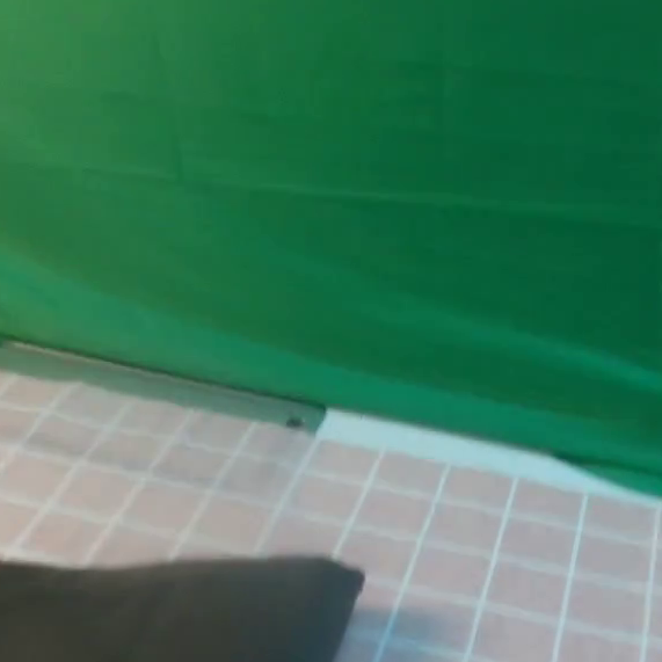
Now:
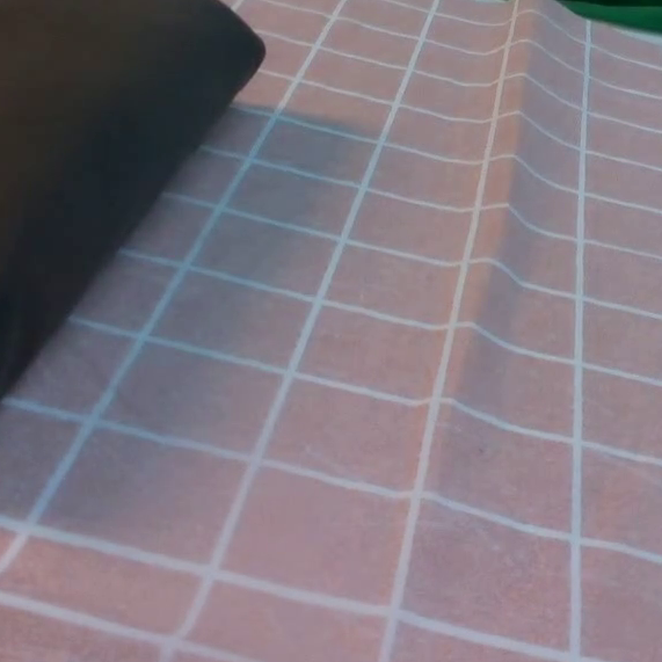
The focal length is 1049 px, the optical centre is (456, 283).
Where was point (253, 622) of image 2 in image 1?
out of view
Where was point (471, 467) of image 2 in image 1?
out of view
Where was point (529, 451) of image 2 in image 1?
out of view
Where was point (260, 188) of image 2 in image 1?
out of view
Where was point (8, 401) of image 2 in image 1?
out of view
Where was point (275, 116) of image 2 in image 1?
out of view
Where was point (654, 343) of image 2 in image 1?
out of view
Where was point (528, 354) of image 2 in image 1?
out of view
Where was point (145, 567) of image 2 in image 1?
out of view
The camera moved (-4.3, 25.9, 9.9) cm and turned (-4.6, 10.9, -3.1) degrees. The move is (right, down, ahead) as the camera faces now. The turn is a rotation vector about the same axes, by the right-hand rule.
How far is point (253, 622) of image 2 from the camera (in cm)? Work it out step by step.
Match in image 1: out of view, so can't triangulate
Estimated depth ≈ 25.8 cm
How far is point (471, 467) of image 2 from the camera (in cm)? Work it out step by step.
Match in image 1: out of view, so can't triangulate
Estimated depth ≈ 31.2 cm
